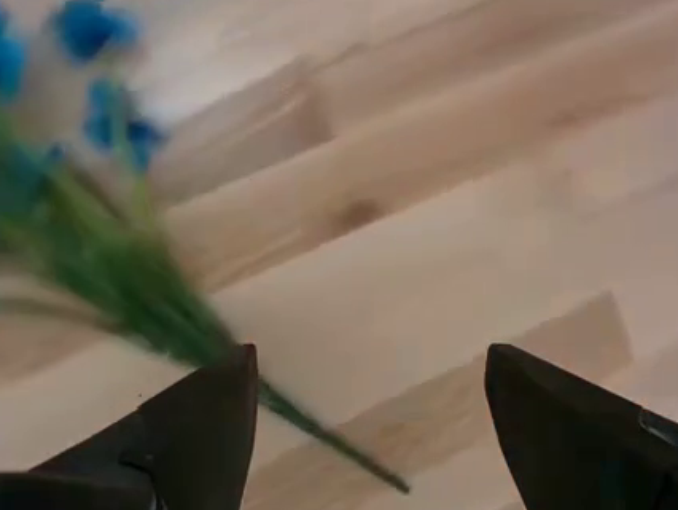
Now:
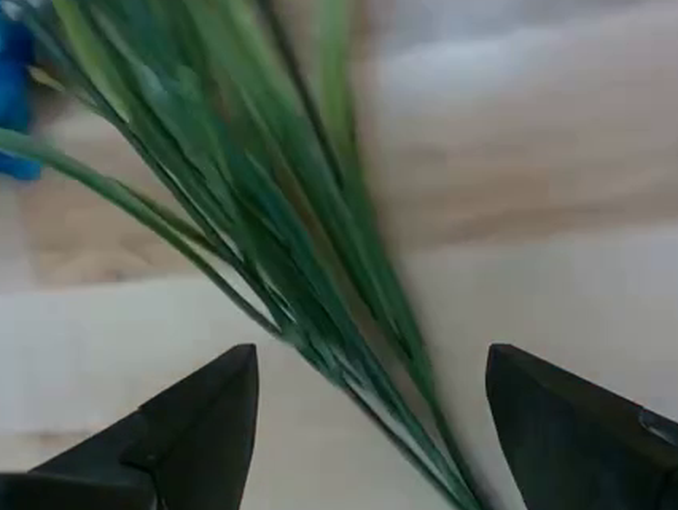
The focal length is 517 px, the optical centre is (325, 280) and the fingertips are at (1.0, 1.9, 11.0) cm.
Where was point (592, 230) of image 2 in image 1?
[277, 263]
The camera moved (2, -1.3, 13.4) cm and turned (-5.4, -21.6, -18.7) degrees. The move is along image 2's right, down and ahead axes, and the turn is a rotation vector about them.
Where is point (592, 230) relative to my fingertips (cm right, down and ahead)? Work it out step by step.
In image 1: (277, 263)
Lens distortion: small
Corrected for the turn = (277, 263) rotated by (5.4, 21.6, 18.7) degrees = (490, 230)
Disparity in x = 490 - 592 = -102 px
Pixels from centre = 490 - 325 = 165 px
Depth = (focal length * move right - pixels from centre * move ahead) / disparity = (517 * 2 - 165 * 13.4) / (-102) = (1034 - 2211) / (-102) = -1177 / (-102) = 11.5 cm
Right of the camera = (x - centre x) * depth / focal length = (592 - 325) * 11.5 / 517 = 5.9 cm
Down from the camera = (y - centre y) * depth / focal length = (230 - 280) * 11.5 / 517 = -1.1 cm
From the fingertips = (right, down, depth) - fingertips = (5.9, -1.1, 11.5) - (1.0, 1.9, 11.0) = (4.9, -3.0, 0.5) cm
Between the fingers? no
